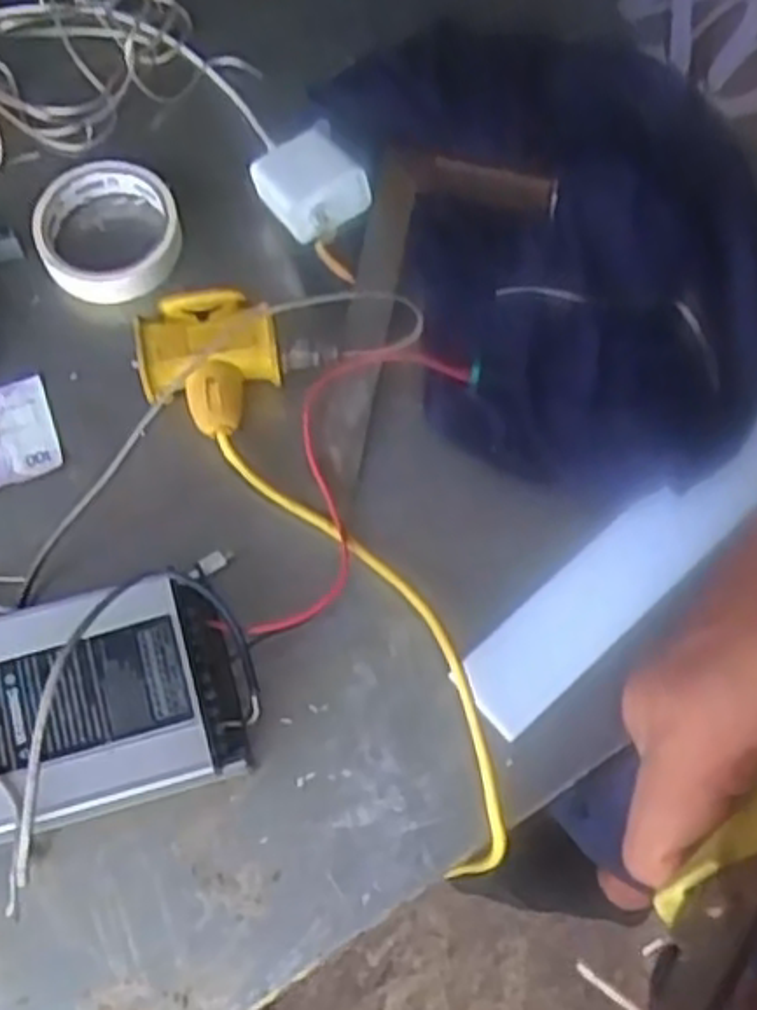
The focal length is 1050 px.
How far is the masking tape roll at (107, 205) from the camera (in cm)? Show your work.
Edge pixels: (30, 230), (181, 230)
Physical span ≈ 9.7 cm
Span in the image = 181 - 30 = 151 px
Depth = focal length × physical span / span in the image = 1050 × 9.7 / 151 = 67.5 cm
